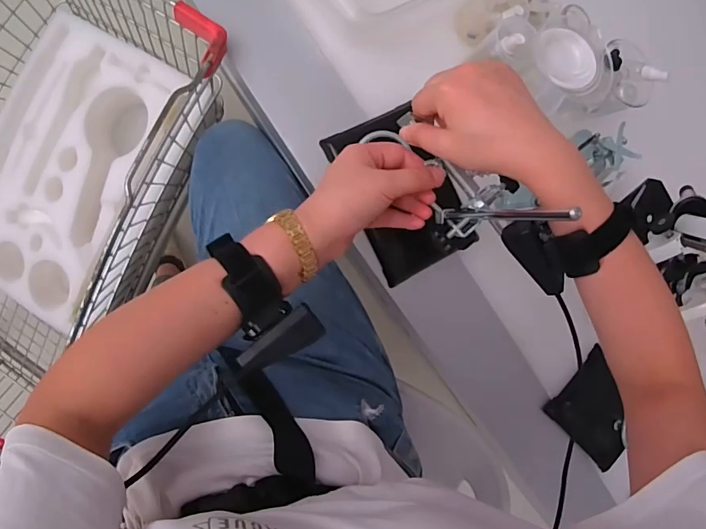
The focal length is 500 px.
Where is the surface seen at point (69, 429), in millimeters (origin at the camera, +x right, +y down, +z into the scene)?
(-186, 112, 272)

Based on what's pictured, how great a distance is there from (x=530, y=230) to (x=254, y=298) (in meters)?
0.222

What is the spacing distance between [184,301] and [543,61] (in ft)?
1.564

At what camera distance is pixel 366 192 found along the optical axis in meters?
0.383

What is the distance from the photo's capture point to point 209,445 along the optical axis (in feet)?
1.210

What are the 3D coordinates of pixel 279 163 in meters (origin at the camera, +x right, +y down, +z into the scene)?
(-0.098, -0.131, 0.633)

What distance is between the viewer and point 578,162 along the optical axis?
341mm

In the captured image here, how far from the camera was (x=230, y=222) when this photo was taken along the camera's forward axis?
0.588 metres

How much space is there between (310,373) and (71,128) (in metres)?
0.524

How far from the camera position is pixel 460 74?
0.343m

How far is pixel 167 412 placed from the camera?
0.407 m

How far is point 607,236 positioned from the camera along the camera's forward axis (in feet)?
1.091

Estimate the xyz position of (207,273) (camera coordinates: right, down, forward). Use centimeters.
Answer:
(-10.3, 0.8, 34.1)

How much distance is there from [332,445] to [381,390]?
133 millimetres

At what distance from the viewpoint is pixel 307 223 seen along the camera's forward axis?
368 millimetres

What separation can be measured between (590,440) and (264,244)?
626 mm

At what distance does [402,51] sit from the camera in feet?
1.925
